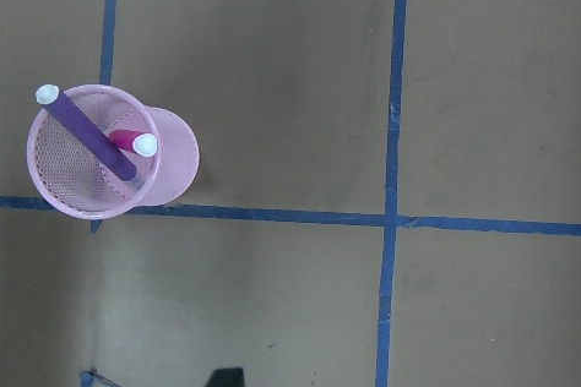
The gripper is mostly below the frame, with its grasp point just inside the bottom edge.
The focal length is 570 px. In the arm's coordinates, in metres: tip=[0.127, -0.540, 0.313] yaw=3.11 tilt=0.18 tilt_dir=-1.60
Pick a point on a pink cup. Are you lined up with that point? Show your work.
Pink cup: at (71, 179)
Where the gripper would land: (389, 267)
Offset right in the image ≈ -0.235 m
Offset up in the image ≈ 0.076 m
Image right, in the arm's axes = (cos(yaw), sin(yaw)) = (cos(3.11), sin(3.11)) = (-1.000, 0.032)
Image up, in the arm's axes = (-sin(yaw), cos(yaw)) = (-0.032, -1.000)
Move = offset right * image right + offset up * image up = -0.235 * (-1.000, 0.032) + 0.076 * (-0.032, -1.000) = (0.233, -0.084) m
Goal = tip + move = (0.127, -0.540) + (0.233, -0.084) = (0.360, -0.624) m
Length of the move = sqrt(0.233^2 + (-0.084)^2) = 0.248 m
Lined up (within 0.02 m)? 0.248 >= 0.02, so no
